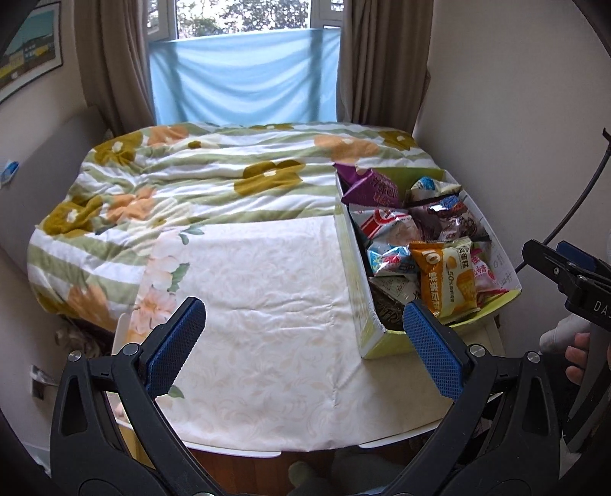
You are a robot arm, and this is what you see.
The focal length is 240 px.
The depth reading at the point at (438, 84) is 95.6 cm.
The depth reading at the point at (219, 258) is 43.3 cm.
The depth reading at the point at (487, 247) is 31.4 cm.
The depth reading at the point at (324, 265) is 42.9 cm.
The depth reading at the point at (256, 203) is 79.2 cm.
